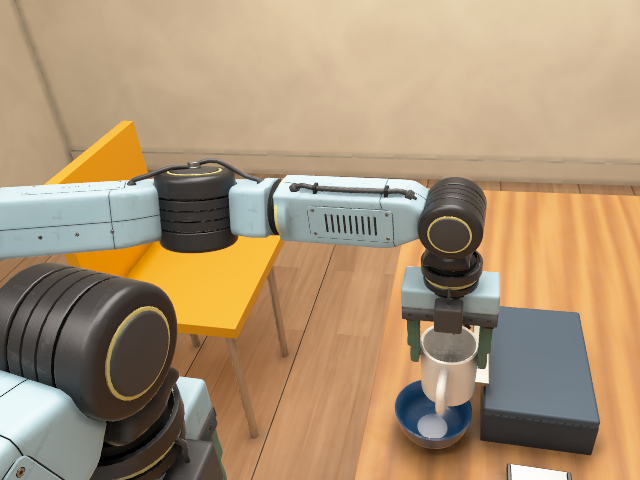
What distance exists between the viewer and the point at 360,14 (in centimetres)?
259.8

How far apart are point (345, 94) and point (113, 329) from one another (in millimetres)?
2694

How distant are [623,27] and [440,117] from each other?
839mm

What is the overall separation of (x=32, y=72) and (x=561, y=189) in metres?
2.825

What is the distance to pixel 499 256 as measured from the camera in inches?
46.77

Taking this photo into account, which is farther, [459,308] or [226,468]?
[226,468]

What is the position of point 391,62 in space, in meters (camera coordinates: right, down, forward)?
(0.336, -0.833, 2.691)

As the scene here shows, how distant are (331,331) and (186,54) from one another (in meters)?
1.667

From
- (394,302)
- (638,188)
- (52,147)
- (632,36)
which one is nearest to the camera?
(394,302)

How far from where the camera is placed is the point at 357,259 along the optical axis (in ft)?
8.066

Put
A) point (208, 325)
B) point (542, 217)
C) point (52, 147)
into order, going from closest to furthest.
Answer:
point (542, 217) → point (208, 325) → point (52, 147)

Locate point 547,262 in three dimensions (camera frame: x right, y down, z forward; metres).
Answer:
(0.459, 0.045, 1.158)

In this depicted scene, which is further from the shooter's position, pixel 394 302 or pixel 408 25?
pixel 408 25

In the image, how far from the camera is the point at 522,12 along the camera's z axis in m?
2.441

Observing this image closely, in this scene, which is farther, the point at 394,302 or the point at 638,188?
the point at 638,188

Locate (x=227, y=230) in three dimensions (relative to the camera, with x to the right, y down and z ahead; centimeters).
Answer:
(-10.8, -1.1, 66.8)

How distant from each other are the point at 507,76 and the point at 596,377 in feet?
6.538

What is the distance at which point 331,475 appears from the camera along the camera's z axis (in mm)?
1630

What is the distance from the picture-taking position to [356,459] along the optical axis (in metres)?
1.664

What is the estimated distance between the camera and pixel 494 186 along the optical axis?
2.854m

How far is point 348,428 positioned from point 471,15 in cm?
181.3

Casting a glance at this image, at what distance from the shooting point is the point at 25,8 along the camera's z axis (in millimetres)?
2964

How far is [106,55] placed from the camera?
3.012m
